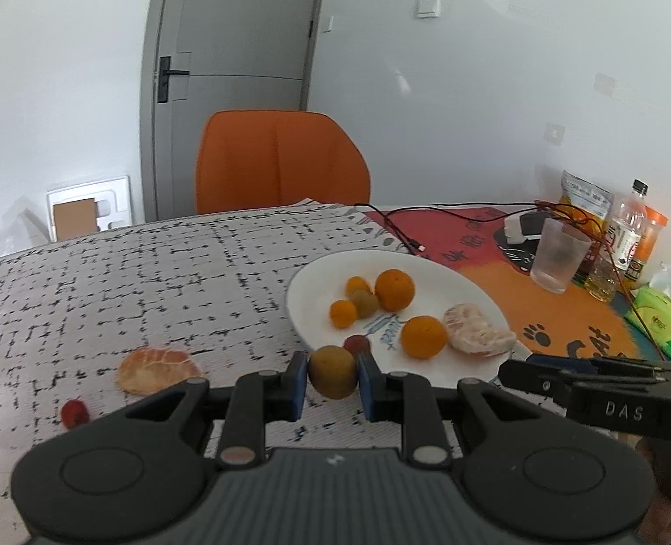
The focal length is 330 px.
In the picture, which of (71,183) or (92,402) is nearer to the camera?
(92,402)

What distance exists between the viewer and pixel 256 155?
74.7 cm

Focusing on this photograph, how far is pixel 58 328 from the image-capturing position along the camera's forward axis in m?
0.23

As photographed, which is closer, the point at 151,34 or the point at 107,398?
the point at 107,398

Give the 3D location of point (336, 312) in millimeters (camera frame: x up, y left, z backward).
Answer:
(-36, -1, -292)

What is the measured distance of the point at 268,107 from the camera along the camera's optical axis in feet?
5.13

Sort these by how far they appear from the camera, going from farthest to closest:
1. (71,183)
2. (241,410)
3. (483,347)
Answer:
(71,183) > (483,347) > (241,410)

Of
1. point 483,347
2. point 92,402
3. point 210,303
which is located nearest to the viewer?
point 92,402

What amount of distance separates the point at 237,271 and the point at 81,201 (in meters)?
1.46

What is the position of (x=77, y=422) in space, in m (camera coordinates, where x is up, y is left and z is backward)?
(-0.100, 0.175, -0.153)

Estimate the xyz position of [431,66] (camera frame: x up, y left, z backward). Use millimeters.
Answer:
(693, -323, -915)

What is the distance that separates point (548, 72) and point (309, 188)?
0.73 meters

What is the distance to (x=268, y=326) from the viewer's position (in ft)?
0.96

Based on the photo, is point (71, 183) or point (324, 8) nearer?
point (71, 183)

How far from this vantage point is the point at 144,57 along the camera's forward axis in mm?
1091

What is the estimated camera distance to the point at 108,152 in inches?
48.62

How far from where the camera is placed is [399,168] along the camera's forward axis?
116.7 centimetres

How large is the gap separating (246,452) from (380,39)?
1.43m

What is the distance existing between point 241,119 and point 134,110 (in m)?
0.97

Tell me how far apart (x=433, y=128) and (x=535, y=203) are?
0.51 metres

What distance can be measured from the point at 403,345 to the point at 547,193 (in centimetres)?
70.1

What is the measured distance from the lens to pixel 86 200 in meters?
1.23

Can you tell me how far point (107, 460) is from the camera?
0.154ft
